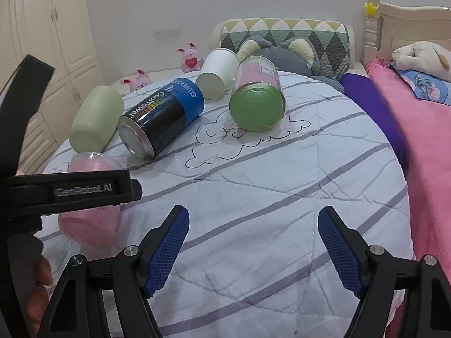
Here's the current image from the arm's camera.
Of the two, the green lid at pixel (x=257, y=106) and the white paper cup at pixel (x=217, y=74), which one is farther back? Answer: the white paper cup
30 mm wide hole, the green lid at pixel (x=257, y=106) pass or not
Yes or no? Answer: no
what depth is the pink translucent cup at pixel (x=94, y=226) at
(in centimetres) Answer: 11.6 cm
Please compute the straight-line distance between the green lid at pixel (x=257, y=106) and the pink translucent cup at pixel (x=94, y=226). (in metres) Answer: 0.200 m
